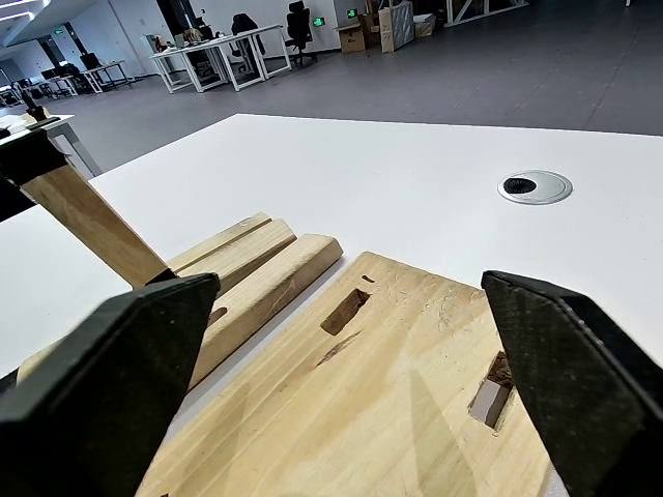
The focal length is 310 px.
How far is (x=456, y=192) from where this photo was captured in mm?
307

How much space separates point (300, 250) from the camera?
0.841ft

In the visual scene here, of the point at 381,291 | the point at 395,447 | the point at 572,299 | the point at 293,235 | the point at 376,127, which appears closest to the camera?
the point at 572,299

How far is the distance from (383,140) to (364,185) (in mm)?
124

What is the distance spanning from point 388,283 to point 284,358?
78 mm

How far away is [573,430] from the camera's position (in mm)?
60

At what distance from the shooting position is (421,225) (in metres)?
0.28

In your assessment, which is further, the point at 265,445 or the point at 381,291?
the point at 381,291

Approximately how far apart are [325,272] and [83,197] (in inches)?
6.51

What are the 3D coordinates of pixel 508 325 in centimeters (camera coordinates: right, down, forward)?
(4.5, 1.6, 8.4)

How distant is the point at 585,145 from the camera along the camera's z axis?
316 mm

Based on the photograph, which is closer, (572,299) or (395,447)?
(572,299)

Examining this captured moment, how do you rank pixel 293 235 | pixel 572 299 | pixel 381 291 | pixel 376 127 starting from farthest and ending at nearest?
pixel 376 127, pixel 293 235, pixel 381 291, pixel 572 299

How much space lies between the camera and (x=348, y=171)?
1.307 feet

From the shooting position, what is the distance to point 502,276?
3.42 inches

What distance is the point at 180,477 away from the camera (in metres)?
0.14

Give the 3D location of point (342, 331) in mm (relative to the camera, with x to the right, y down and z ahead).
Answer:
(1, 37, 177)

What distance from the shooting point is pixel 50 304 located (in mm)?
319

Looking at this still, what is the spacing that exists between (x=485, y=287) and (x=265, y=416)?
11.6 centimetres

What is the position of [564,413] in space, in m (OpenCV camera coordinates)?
(0.045, 0.030, 0.063)

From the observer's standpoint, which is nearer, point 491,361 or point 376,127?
point 491,361

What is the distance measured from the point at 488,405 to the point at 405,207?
211 millimetres

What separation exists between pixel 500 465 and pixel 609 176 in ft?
0.92
